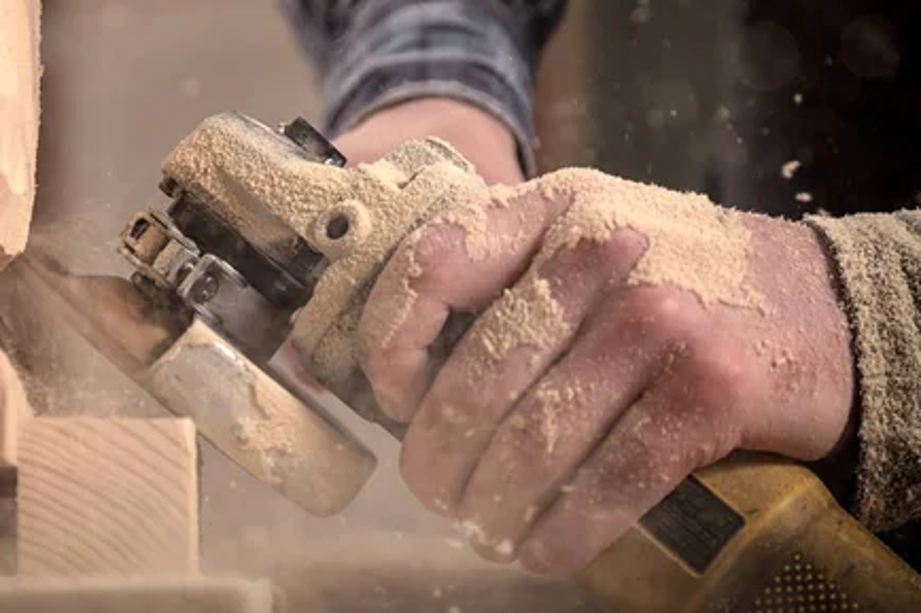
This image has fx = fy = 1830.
How wide is the wood block near 109,497 where the fingers would close on it?
Answer:
5.2 centimeters.
distance from camera to the wood block near 109,497?
Answer:
53.6 centimeters.
